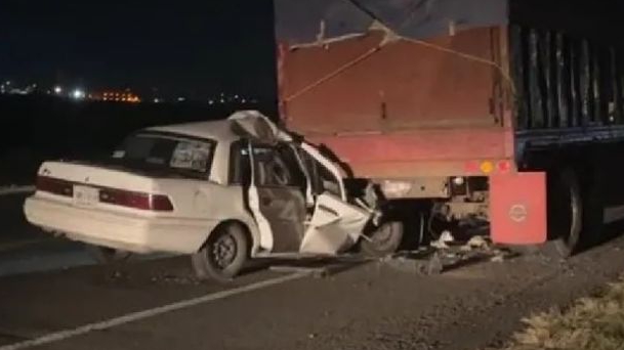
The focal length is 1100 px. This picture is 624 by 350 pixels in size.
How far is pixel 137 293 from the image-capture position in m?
10.4

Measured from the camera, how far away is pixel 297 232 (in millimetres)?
11865

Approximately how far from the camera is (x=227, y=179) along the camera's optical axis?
11159 millimetres

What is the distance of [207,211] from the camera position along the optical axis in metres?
10.8

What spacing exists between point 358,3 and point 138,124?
3876cm

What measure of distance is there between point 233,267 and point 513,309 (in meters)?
3.06

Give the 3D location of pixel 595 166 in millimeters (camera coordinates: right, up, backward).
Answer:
(3902, 120, -15107)

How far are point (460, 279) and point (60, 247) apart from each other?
19.7ft

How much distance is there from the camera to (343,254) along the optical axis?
1315cm

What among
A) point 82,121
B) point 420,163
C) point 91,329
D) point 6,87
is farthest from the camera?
point 6,87

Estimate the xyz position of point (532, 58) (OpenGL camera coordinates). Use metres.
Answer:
(2.53, 1.34, -12.63)

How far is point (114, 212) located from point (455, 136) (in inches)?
150

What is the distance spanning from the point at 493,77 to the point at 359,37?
5.63ft

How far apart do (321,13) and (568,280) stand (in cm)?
422

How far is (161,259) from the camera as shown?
13.0 meters

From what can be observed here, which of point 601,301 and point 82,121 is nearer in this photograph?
point 601,301

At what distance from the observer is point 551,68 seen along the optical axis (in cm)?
1332

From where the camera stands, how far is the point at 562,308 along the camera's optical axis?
931 centimetres

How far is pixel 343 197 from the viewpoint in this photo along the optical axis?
39.9 ft

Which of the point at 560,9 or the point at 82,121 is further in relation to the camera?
the point at 82,121

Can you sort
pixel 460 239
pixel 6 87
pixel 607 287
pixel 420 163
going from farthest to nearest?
pixel 6 87 → pixel 460 239 → pixel 420 163 → pixel 607 287

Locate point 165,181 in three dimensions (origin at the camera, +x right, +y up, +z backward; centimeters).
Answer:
(-140, -6, -1052)

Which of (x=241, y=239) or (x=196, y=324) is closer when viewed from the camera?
(x=196, y=324)
